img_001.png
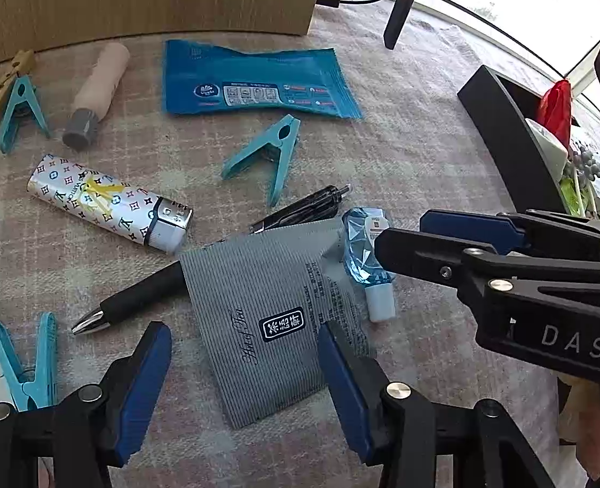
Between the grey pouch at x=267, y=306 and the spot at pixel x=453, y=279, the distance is seven centimetres.
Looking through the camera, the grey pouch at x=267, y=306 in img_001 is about twelve centimetres away.
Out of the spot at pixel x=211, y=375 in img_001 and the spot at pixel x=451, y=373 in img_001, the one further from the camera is the spot at pixel x=451, y=373 in img_001.
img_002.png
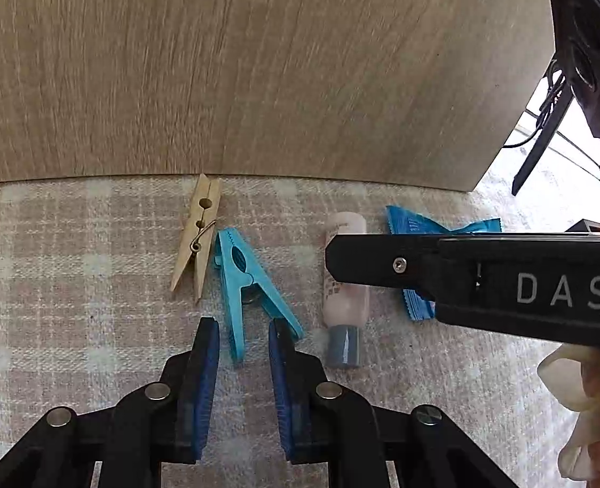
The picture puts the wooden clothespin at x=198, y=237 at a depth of thirteen centimetres.
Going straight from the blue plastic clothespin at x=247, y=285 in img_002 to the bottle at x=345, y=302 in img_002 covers four centimetres.
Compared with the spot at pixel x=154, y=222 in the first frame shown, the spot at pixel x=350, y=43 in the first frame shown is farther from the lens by twelve centimetres.
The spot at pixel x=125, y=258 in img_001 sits twelve centimetres from the camera.
